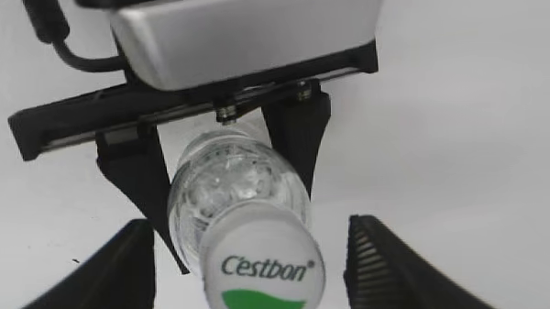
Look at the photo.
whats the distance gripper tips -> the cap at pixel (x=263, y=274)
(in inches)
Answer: 0.8
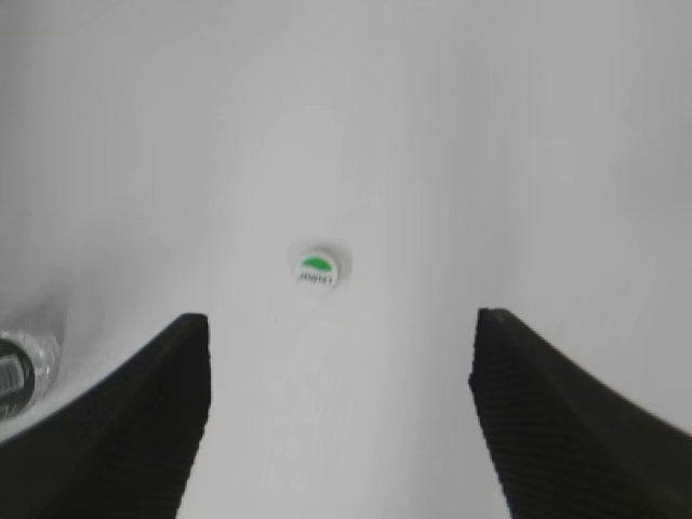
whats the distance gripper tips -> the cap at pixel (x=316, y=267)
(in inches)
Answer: 9.4
